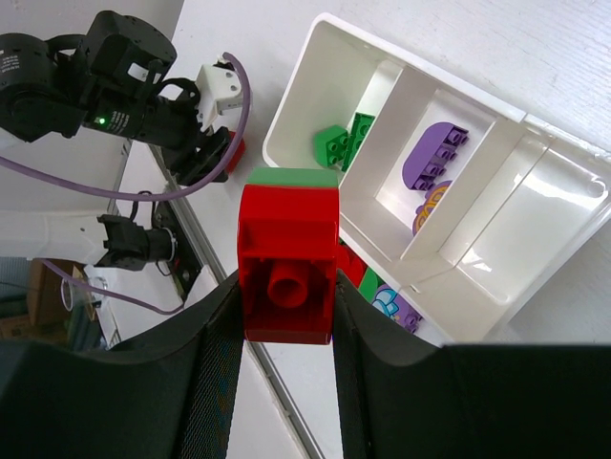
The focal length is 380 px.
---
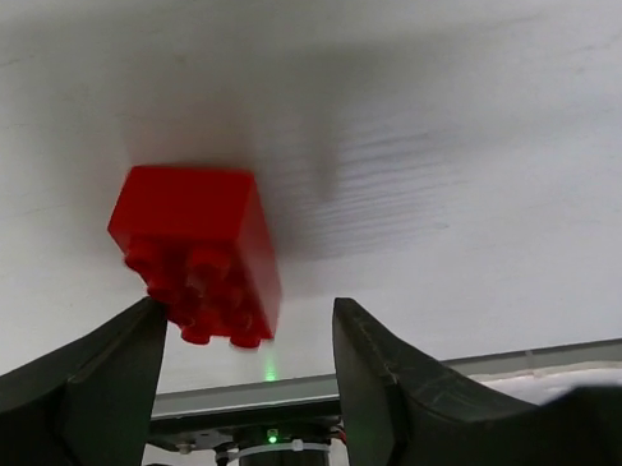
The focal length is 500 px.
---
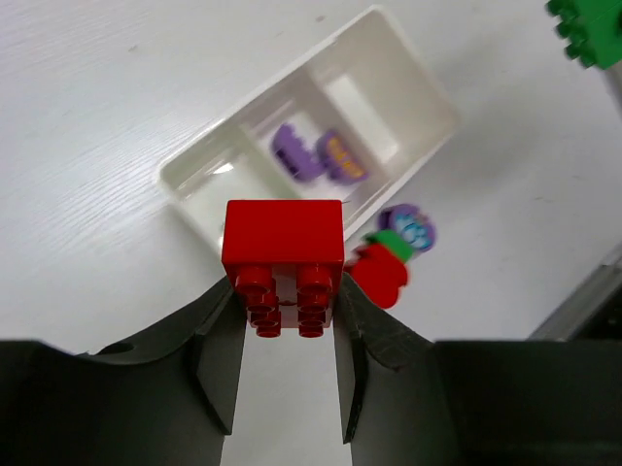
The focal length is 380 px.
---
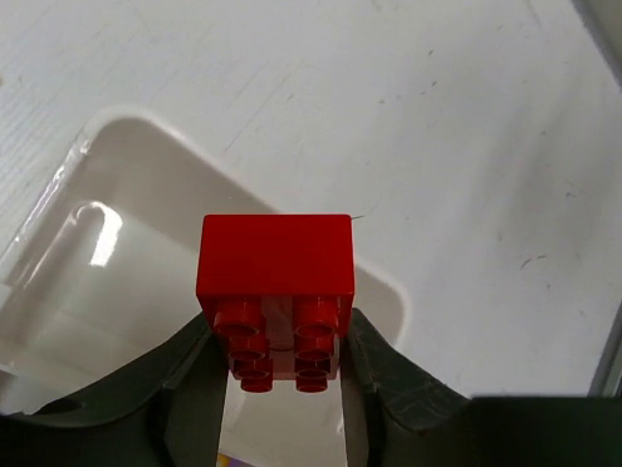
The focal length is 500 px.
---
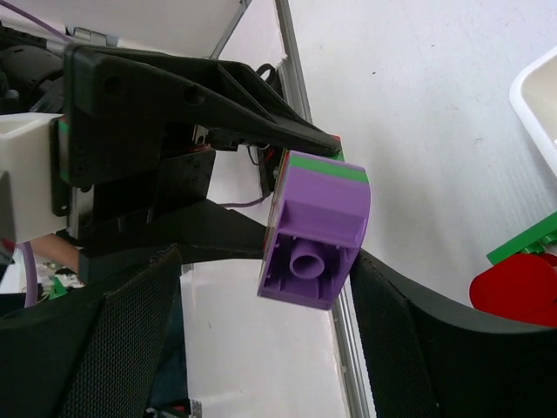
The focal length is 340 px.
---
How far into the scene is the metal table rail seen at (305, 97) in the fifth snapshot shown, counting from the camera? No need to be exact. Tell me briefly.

About 52 centimeters.

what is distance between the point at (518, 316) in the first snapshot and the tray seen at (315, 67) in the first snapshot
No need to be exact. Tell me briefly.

28 centimeters

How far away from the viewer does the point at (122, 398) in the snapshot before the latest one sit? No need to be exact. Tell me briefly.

It's 8 centimeters away.

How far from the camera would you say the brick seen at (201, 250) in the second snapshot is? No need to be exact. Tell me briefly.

Roughly 11 centimeters from the viewpoint.

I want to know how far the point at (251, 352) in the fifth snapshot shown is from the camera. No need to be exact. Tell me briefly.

Approximately 61 centimeters.

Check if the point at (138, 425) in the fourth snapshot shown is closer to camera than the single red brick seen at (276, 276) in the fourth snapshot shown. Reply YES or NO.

YES

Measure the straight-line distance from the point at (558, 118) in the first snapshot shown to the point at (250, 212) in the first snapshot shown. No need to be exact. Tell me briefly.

Looks like 27 centimeters.

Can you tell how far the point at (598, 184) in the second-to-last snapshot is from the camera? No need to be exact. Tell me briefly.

About 47 centimeters.

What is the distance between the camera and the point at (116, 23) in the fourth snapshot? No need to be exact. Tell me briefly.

Roughly 24 centimeters.

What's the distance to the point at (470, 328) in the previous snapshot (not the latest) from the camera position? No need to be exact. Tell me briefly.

Approximately 36 centimeters.

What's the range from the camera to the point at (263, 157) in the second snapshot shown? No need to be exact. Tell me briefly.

Looks like 12 centimeters.

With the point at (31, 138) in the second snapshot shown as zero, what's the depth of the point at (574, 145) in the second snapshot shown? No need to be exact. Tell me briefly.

It's 2 centimeters farther away.

